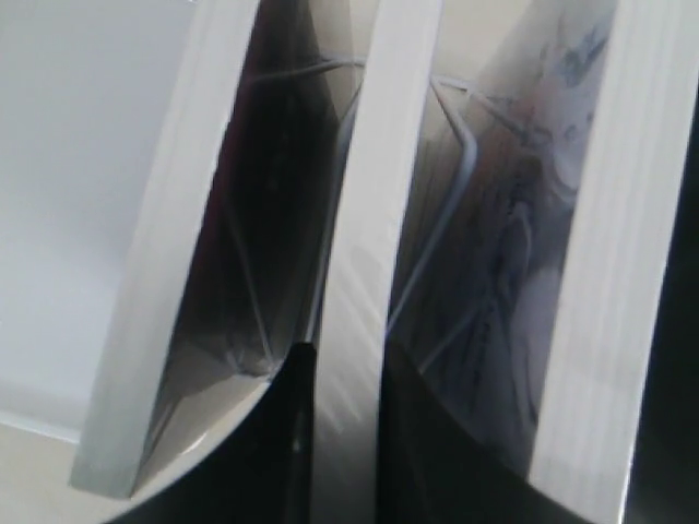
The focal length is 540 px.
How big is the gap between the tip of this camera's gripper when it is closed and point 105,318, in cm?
21.8

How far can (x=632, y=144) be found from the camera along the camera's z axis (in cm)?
9.2

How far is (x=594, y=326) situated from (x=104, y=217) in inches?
10.79

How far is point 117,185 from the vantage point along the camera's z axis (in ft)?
0.984

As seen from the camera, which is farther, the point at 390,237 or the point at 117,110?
the point at 117,110

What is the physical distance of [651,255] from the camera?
0.296ft

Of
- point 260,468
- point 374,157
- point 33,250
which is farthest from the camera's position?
point 33,250

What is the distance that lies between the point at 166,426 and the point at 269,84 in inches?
2.81

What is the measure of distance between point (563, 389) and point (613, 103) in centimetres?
4.9

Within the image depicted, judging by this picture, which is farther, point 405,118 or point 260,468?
point 405,118

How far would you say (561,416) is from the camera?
0.287 ft

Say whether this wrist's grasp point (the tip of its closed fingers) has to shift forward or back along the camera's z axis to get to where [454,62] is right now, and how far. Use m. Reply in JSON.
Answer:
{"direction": "forward", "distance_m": 0.192}

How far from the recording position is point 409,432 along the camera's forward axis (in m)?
0.081

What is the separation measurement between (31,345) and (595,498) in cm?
29.4

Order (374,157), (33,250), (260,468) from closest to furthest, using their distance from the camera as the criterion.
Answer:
(260,468) < (374,157) < (33,250)

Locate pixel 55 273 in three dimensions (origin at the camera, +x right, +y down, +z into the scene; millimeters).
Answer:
(-160, 18, 296)

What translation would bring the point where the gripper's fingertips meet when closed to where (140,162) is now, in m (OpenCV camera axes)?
(-0.115, -0.075, 0.181)

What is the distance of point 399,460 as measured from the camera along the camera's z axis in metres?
0.078

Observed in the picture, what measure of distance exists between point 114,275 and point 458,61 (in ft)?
0.747

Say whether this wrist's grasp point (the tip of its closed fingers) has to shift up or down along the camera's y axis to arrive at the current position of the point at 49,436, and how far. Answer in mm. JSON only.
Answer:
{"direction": "down", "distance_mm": 73}

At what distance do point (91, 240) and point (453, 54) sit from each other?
0.753 feet

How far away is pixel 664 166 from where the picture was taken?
92mm

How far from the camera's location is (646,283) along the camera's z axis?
90 millimetres

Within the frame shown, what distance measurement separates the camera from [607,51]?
3.67 inches

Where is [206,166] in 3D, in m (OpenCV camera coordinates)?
(-0.024, -0.013, 0.093)

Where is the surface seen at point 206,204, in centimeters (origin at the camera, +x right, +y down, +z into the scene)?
(-2.4, -0.6, 9.4)

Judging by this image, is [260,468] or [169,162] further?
[169,162]
